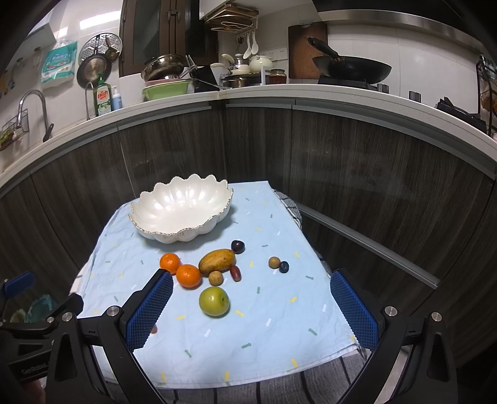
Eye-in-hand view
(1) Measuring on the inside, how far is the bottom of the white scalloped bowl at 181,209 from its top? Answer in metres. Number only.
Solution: 0.060
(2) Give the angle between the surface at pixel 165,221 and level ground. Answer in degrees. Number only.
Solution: 3
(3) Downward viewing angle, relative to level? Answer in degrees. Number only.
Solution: 31
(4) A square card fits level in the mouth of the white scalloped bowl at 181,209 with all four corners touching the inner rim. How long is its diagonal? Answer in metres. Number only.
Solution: 0.270
